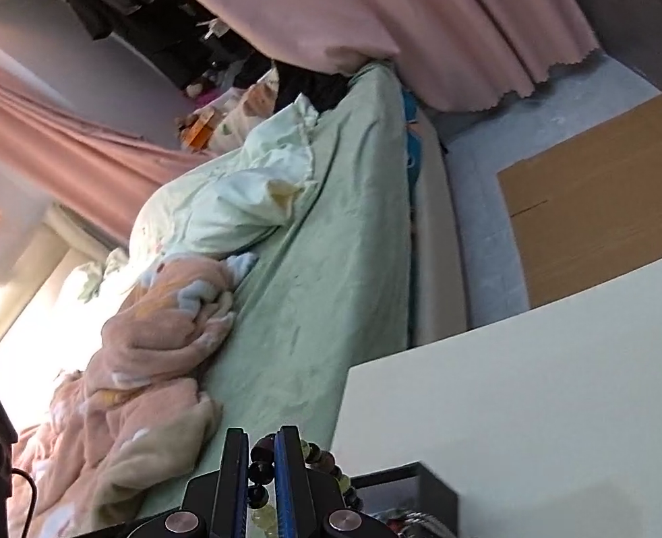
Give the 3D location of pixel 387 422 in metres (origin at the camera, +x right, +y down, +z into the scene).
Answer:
(0.048, 0.119, 0.312)

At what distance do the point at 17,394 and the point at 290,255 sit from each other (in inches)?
67.56

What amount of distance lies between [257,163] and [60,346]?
1349 mm

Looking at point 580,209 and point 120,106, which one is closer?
point 580,209

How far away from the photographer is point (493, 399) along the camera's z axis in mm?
264

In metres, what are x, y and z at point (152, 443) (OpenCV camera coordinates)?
(-0.206, 0.203, 0.422)

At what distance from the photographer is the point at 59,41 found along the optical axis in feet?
5.717

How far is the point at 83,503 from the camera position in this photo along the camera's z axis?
0.484 metres

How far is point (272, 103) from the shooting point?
1.620 m

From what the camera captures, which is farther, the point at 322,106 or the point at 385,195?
the point at 322,106

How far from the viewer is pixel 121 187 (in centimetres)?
195.1

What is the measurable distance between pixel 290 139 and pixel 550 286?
0.751 m

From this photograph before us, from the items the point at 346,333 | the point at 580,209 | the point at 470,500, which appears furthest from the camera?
the point at 580,209

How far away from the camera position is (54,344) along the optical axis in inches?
64.70

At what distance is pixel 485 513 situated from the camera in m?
0.207

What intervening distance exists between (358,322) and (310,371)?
81 millimetres

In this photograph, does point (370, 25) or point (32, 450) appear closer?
point (32, 450)

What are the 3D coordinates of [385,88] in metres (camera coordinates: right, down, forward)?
(0.178, -0.536, 1.148)

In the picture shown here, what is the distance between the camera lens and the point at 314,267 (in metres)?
0.602

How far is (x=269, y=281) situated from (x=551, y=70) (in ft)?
4.874

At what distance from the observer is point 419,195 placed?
91.3 centimetres

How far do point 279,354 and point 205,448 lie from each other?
148 mm

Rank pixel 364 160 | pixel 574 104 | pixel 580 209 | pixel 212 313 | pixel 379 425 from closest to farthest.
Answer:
1. pixel 379 425
2. pixel 212 313
3. pixel 364 160
4. pixel 580 209
5. pixel 574 104
